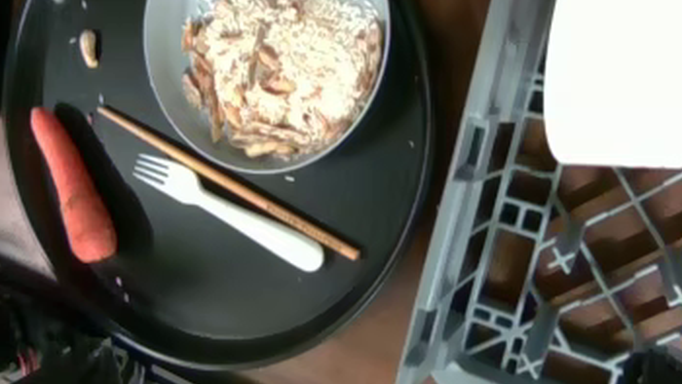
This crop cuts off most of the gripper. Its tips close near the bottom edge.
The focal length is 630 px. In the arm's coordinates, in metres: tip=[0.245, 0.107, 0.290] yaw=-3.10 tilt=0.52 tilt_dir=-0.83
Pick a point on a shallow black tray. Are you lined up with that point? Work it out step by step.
Shallow black tray: pixel (195, 293)
Where the gripper would land: (554, 190)
Offset right in the image ≈ -0.259 m
Offset up in the image ≈ -0.090 m
Image right, in the arm's axes = (cos(yaw), sin(yaw)) = (cos(-3.10), sin(-3.10)) = (-0.999, -0.042)
Image up, in the arm's axes = (-sin(yaw), cos(yaw)) = (0.042, -0.999)
Move = offset right × image right + offset up × image up = -0.259 × (-0.999, -0.042) + (-0.090) × (0.042, -0.999) = (0.255, 0.101) m
Goal = tip + move = (0.245, 0.107) + (0.255, 0.101) = (0.500, 0.208) m
Distance to move = √(0.255² + 0.101²) = 0.274 m
Lined up (within 0.02 m)? 0.274 ≥ 0.02, so no
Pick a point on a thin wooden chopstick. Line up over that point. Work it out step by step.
Thin wooden chopstick: pixel (221, 178)
Where the gripper would land: (554, 190)
Offset right in the image ≈ -0.232 m
Offset up in the image ≈ -0.002 m
Image right, in the arm's axes = (cos(yaw), sin(yaw)) = (cos(-3.10), sin(-3.10)) = (-0.999, -0.042)
Image up, in the arm's axes = (-sin(yaw), cos(yaw)) = (0.042, -0.999)
Move = offset right × image right + offset up × image up = -0.232 × (-0.999, -0.042) + (-0.002) × (0.042, -0.999) = (0.232, 0.012) m
Goal = tip + move = (0.245, 0.107) + (0.232, 0.012) = (0.477, 0.119) m
Distance to move = √(0.232² + 0.012²) = 0.232 m
Lined up before the move (within 0.02 m)? 0.232 ≥ 0.02, so no
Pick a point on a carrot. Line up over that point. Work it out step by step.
Carrot: pixel (86, 221)
Where the gripper would land: (554, 190)
Offset right in the image ≈ -0.340 m
Offset up in the image ≈ -0.038 m
Image right, in the arm's axes = (cos(yaw), sin(yaw)) = (cos(-3.10), sin(-3.10)) = (-0.999, -0.042)
Image up, in the arm's axes = (-sin(yaw), cos(yaw)) = (0.042, -0.999)
Move = offset right × image right + offset up × image up = -0.340 × (-0.999, -0.042) + (-0.038) × (0.042, -0.999) = (0.338, 0.052) m
Goal = tip + move = (0.245, 0.107) + (0.338, 0.052) = (0.583, 0.159) m
Distance to move = √(0.338² + 0.052²) = 0.342 m
Lined up before the move (within 0.02 m)? 0.342 ≥ 0.02, so no
